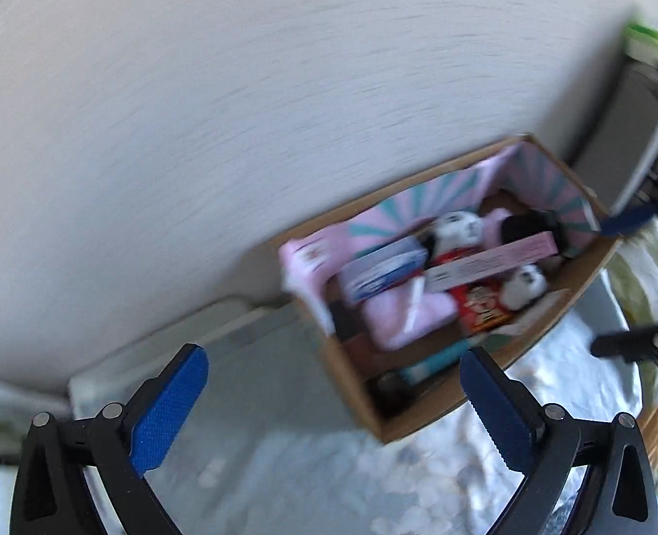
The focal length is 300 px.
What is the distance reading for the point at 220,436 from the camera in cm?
26.8

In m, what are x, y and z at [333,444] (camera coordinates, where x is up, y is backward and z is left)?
(-0.173, -0.258, -0.004)

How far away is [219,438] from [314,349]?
144mm

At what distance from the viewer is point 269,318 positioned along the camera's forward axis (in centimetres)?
32.7

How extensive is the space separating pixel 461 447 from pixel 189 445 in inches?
11.44

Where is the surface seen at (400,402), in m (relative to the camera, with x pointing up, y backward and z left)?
(-0.121, -0.245, -0.064)

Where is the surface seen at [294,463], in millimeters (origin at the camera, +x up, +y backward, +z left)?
(-194, -250, 35)

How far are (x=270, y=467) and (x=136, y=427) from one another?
0.249 metres

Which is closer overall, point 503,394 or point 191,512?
point 503,394

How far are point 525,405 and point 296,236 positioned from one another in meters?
0.223

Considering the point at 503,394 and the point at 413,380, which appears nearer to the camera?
the point at 503,394

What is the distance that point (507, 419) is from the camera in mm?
66

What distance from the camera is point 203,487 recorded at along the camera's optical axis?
238 mm

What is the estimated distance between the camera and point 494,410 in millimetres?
75

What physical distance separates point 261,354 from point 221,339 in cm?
5.1

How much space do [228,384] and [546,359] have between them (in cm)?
36.5

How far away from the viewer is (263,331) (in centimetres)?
32.1

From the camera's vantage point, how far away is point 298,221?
0.263m

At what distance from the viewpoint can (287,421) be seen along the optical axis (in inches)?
10.77

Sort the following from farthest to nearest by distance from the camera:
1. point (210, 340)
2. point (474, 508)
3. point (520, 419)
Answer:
point (210, 340), point (474, 508), point (520, 419)

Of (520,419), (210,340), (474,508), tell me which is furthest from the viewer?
(210,340)

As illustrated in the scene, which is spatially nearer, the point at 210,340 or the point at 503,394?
the point at 503,394

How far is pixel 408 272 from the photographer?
30.0 centimetres
